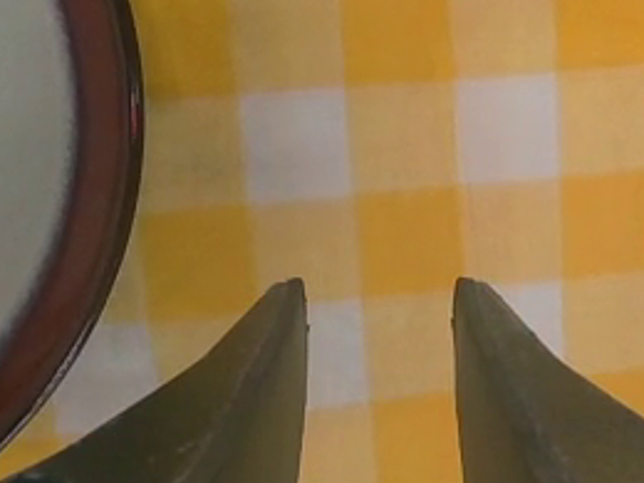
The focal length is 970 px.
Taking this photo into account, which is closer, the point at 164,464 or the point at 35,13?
the point at 164,464

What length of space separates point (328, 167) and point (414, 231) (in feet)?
0.087

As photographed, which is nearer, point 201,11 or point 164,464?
point 164,464

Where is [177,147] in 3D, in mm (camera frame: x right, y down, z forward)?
(-33, -22, 223)

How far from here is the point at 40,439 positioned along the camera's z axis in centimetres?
23.6

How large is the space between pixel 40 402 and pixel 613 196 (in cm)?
14.4

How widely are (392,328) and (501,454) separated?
151mm

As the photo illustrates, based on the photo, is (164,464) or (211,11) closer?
(164,464)

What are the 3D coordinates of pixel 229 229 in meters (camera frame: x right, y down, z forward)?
(-0.021, -0.003, 0.228)

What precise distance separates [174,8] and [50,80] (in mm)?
32

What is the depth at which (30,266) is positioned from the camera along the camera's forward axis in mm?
222

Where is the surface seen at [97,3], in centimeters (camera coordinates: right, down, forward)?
(-4.7, -5.0, 20.1)

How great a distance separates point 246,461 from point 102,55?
13.8 cm

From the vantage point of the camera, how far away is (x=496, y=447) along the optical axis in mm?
92

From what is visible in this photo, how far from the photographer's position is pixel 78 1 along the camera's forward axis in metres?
0.205

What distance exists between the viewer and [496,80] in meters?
0.226

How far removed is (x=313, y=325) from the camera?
23.6 centimetres

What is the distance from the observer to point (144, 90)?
8.64 inches

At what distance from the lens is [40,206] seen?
219mm

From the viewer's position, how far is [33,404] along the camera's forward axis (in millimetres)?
218

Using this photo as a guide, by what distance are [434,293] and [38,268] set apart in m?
0.093
